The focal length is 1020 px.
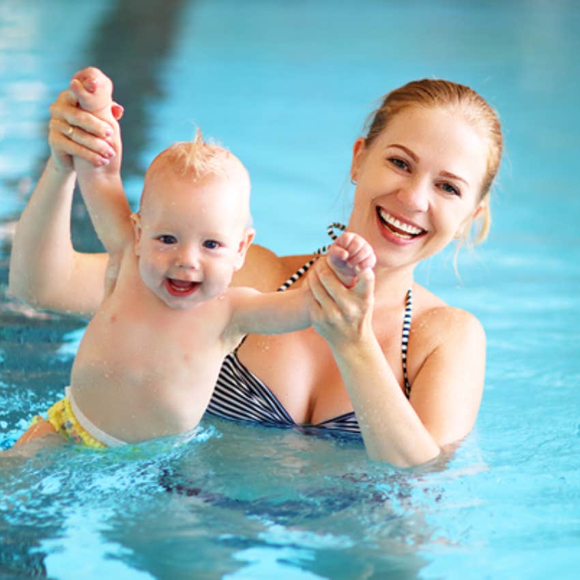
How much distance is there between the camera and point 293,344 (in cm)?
287

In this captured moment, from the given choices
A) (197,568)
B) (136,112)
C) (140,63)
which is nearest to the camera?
(197,568)

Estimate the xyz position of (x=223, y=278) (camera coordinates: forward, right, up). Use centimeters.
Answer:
(225, -15, 2)

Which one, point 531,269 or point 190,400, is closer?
point 190,400

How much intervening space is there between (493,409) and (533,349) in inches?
32.4

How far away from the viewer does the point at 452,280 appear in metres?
5.22

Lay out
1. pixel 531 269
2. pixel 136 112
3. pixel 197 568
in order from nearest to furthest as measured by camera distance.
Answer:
1. pixel 197 568
2. pixel 531 269
3. pixel 136 112

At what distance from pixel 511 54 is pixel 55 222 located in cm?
916

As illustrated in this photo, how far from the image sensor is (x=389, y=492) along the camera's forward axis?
8.41 ft

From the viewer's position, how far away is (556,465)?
3.03m

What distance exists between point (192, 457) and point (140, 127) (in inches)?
196

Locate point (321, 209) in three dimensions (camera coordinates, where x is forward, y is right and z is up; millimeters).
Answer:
(6156, 192, 490)

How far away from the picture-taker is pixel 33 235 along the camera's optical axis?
8.60ft

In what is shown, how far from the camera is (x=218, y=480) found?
260cm

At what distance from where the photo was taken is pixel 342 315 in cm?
228

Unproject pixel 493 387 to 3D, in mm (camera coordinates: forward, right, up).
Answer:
(3951, 791, -380)

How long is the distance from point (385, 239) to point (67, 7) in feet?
33.8

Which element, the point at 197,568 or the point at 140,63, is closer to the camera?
the point at 197,568

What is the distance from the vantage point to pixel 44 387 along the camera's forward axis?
3346 millimetres

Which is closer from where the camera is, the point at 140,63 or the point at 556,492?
the point at 556,492

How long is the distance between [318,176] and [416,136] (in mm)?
4003

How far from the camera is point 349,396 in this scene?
101 inches

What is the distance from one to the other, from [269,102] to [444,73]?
1.87 metres
